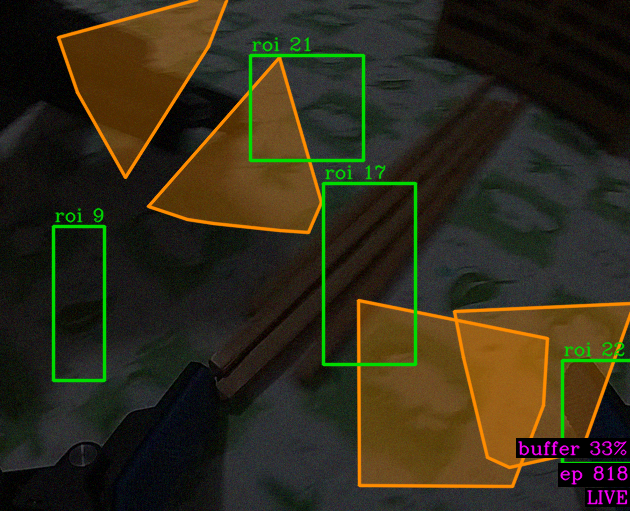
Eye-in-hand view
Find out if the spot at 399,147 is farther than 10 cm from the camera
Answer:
yes
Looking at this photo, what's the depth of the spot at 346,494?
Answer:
roughly 10.2 cm
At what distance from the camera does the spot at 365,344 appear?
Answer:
roughly 13.1 cm
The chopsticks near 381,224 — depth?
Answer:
roughly 16.1 cm
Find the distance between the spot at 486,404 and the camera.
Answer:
roughly 11.8 cm
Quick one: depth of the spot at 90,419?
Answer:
roughly 11.0 cm
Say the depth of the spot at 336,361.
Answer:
roughly 12.7 cm
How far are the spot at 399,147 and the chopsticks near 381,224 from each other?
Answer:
roughly 5.0 cm
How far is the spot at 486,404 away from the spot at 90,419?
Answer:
roughly 12.1 cm
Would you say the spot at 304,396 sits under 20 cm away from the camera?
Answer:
yes
